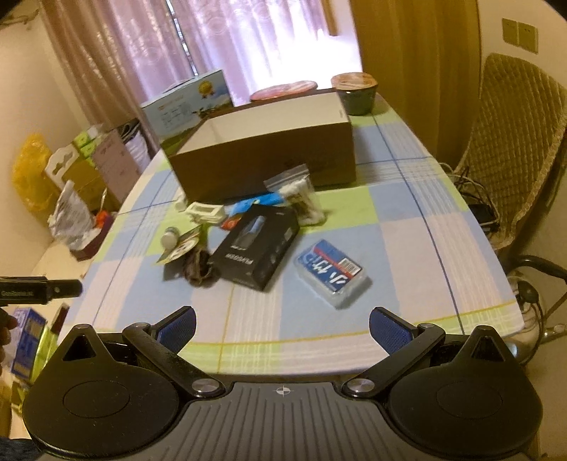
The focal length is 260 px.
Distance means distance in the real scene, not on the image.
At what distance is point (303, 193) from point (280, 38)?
1341mm

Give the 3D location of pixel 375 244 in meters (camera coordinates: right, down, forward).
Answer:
(0.135, -0.001, 0.361)

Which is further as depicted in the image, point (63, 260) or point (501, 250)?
point (63, 260)

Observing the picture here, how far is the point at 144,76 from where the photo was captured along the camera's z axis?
127.5 centimetres

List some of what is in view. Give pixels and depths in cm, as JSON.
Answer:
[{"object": "blue pack", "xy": [332, 272], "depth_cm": 31.3}]

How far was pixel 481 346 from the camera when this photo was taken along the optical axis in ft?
0.215

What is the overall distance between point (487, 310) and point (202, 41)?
1.723 meters

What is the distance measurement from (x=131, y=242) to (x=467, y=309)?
2.038ft

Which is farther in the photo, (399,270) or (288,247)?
(288,247)

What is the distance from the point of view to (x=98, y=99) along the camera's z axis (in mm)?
1344

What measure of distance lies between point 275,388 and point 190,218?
1.669 feet

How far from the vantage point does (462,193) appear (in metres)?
0.742

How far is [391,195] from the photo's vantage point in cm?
42.0

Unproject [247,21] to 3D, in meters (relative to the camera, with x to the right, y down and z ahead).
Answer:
(-0.179, -1.257, 1.099)

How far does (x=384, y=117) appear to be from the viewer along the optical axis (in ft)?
1.981

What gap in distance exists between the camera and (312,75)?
134.3 centimetres

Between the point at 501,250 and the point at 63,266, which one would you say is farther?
the point at 63,266

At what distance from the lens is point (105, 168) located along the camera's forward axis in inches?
43.08
